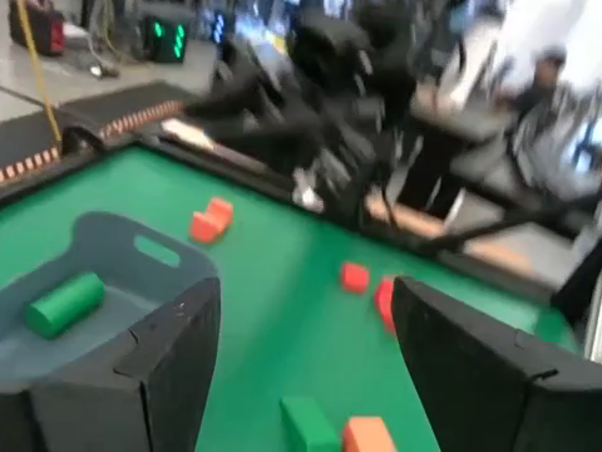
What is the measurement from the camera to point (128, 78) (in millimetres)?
3765

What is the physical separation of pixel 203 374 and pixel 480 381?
2.13 inches

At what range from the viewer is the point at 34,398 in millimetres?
34

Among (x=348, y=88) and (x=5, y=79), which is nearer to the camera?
(x=348, y=88)

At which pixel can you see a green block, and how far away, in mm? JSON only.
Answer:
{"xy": [63, 301], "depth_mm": 321}

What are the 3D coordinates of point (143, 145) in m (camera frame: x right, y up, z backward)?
(-0.268, 0.137, -0.670)

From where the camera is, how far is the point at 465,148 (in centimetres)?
98.2

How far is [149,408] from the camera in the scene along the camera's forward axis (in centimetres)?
5.8

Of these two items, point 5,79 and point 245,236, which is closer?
point 245,236

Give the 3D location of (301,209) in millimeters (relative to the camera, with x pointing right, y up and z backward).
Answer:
(-1, 27, -663)

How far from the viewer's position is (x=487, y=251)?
739mm

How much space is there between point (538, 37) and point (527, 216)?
423.3 cm

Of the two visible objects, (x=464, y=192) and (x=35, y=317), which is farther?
(x=464, y=192)

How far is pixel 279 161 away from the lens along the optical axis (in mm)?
308

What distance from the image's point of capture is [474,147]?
3.290 ft

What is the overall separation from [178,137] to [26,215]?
1.085ft

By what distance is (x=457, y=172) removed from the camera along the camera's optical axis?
982 mm

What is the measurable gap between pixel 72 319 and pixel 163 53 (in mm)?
4819
